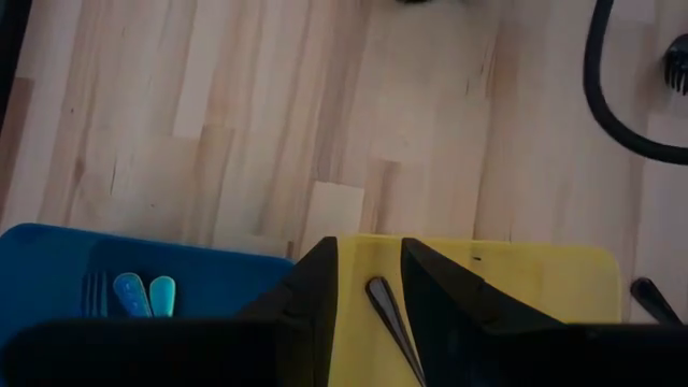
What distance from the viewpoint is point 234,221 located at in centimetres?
27.7

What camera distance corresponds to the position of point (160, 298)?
0.266 metres

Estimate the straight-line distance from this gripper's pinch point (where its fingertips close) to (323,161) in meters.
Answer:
0.182

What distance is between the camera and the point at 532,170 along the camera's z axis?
0.290 meters

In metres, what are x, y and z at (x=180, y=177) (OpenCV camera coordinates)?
(-0.133, -0.015, 0.278)

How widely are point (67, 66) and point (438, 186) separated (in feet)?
1.043

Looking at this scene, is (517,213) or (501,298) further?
(517,213)

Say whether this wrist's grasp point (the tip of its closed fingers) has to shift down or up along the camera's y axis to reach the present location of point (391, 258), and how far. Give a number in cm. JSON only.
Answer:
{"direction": "down", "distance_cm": 3.0}

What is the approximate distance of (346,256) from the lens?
0.277 m

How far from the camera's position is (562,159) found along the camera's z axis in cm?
29.2

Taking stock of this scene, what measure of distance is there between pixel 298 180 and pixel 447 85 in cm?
14.8

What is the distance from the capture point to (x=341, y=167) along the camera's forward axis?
28.3cm

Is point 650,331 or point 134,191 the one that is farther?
point 134,191

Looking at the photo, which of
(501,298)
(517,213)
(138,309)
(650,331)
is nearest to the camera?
(650,331)

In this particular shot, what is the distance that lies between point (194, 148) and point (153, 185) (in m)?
0.043

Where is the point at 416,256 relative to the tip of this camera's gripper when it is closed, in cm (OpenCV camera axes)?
(0.8, -0.3, -1.7)

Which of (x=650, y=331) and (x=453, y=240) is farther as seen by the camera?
(x=453, y=240)

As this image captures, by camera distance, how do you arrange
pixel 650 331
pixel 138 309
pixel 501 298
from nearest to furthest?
pixel 650 331, pixel 501 298, pixel 138 309

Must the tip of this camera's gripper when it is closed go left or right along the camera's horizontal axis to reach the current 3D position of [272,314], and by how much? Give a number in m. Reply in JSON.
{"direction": "left", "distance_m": 0.023}

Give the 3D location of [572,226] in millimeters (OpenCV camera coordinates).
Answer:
(189, 25, 288)

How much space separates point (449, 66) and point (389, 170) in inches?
4.07

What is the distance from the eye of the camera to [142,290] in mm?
266

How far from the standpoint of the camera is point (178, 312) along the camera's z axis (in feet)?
0.881

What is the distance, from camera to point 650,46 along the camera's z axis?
0.302m

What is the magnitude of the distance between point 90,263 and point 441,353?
29.2cm

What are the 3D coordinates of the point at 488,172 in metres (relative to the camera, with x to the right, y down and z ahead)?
(0.118, -0.020, 0.288)
